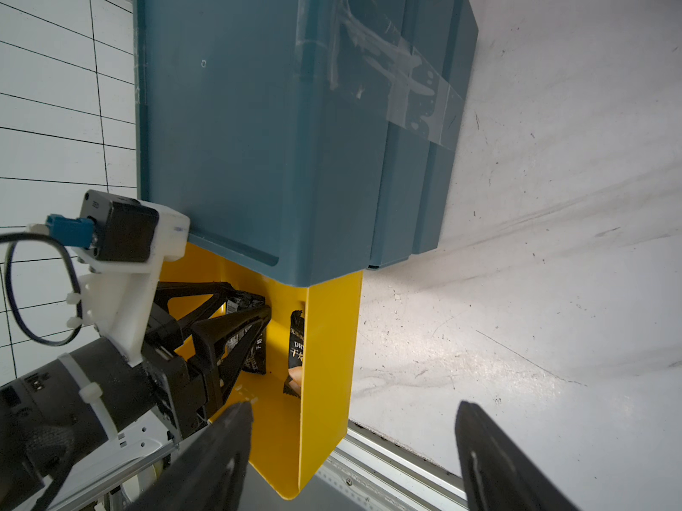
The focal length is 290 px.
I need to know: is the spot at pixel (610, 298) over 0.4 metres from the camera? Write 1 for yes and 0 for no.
0
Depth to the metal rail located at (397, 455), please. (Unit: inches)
14.7 inches
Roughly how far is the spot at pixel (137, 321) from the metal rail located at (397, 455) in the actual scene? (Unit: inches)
13.8 inches
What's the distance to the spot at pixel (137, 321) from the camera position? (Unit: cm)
17.2 centimetres
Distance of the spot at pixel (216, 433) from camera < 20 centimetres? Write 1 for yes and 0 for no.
1
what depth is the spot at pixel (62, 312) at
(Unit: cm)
61.9 centimetres
